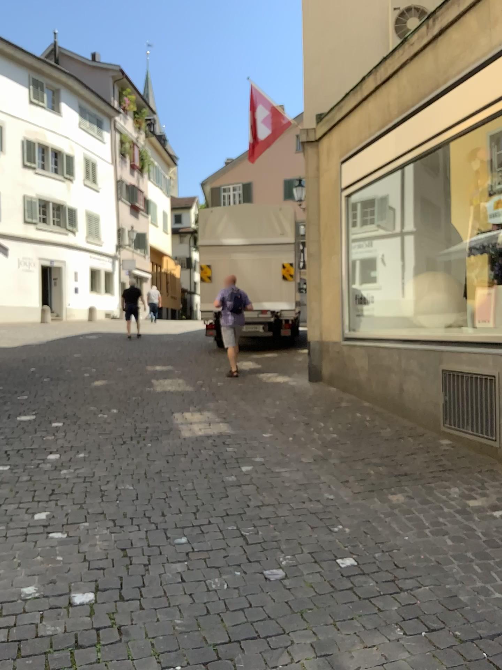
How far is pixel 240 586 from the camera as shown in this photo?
2.73 metres

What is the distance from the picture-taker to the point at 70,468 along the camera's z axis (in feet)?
14.4

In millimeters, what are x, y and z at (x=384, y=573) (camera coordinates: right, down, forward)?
(676, 1226, 2871)

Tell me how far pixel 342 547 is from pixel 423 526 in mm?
607

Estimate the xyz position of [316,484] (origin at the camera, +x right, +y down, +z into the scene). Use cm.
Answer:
(47, 111, 411)

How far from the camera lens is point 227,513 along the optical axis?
359 centimetres

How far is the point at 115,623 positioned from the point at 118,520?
1075 mm

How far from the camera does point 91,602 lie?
2.54 m

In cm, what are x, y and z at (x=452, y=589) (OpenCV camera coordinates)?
(97, 124, 273)

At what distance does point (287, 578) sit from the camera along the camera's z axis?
281 centimetres

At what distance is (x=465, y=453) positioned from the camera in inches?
188

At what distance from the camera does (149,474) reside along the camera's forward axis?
4.32 metres

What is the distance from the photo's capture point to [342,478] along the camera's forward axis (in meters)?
4.22

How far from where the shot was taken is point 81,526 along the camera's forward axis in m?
3.35
